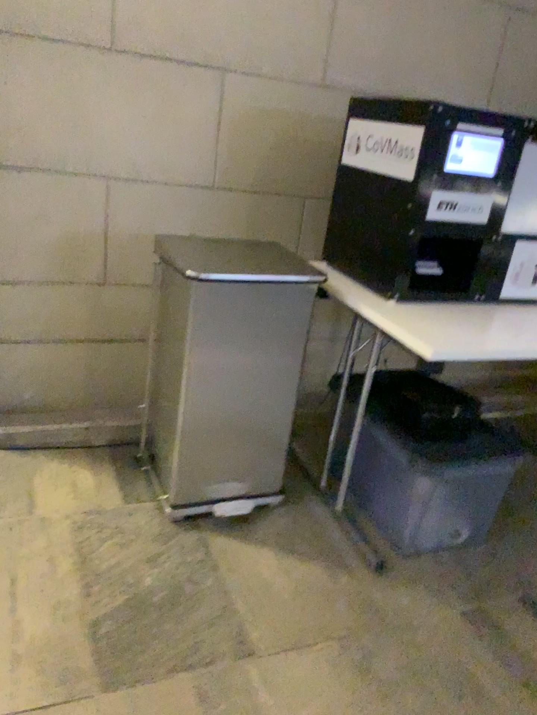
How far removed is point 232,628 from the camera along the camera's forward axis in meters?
1.42

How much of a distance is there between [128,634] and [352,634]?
54 cm

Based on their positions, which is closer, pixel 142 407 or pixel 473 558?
pixel 473 558

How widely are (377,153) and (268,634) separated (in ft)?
4.21

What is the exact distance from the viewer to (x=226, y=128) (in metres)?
2.11

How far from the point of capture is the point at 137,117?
1.99m

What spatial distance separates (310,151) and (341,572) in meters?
1.51

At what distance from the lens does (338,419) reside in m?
1.98

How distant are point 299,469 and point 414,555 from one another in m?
0.54

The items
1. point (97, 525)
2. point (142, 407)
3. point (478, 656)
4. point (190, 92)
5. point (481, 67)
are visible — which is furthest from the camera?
point (481, 67)

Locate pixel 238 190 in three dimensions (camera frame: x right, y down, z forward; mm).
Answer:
(-111, -598, 2211)

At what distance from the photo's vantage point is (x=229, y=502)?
1.82m

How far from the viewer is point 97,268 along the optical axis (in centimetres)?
214

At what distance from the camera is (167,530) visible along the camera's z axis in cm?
171

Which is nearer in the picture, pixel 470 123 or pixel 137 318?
pixel 470 123

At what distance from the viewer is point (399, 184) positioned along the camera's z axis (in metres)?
1.57

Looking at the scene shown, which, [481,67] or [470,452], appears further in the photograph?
[481,67]

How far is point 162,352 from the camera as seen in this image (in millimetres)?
1965

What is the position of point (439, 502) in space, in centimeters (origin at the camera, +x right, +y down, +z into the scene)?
(49, 44, 170)

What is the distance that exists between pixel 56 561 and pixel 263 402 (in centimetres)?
69

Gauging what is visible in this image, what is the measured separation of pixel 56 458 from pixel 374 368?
3.73 feet

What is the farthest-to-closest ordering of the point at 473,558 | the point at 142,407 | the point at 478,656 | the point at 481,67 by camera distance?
the point at 481,67 > the point at 142,407 > the point at 473,558 > the point at 478,656

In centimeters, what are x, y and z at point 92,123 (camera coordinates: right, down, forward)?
(-58, -75, 195)
